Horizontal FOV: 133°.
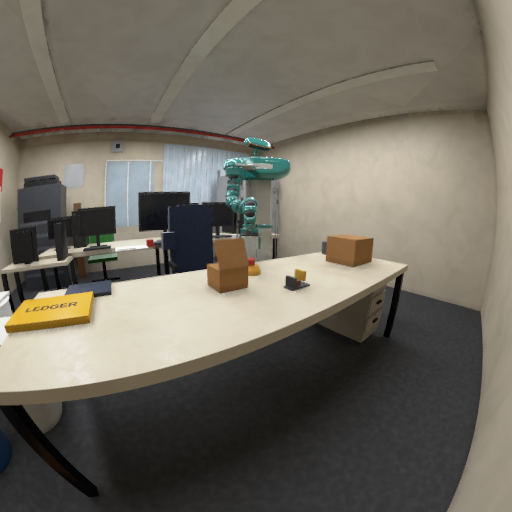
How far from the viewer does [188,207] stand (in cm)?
212.8

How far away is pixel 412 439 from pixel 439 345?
4.082 ft

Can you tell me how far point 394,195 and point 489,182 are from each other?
167.0 cm

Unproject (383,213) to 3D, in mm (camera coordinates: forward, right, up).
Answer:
(3269, 2166, 722)

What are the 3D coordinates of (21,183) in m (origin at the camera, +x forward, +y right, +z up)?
(2.449, -4.757, 1.471)

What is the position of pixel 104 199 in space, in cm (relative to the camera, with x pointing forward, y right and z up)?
(369.8, -312.3, 116.5)

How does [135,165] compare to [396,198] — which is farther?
[135,165]

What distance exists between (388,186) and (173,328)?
147.73 inches

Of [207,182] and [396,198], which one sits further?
[207,182]

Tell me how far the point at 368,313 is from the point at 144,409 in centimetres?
179.0

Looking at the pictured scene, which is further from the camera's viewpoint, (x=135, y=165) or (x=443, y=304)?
(x=135, y=165)

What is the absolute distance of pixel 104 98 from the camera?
2148 mm

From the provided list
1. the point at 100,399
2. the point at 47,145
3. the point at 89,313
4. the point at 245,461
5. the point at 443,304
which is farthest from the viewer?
the point at 47,145

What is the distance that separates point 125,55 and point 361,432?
3.822m

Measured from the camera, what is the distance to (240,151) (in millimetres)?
5432

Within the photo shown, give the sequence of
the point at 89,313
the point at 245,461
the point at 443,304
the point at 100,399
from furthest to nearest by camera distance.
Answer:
the point at 443,304 > the point at 100,399 > the point at 245,461 > the point at 89,313

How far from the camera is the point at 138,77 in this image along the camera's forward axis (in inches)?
74.46

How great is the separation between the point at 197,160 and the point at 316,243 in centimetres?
333.6

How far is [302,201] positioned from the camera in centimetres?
474.0

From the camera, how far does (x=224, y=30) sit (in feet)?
4.211

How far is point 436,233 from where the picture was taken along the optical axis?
8.358 feet

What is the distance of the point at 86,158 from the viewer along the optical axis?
10.772 ft

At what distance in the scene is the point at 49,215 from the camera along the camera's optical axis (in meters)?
2.468
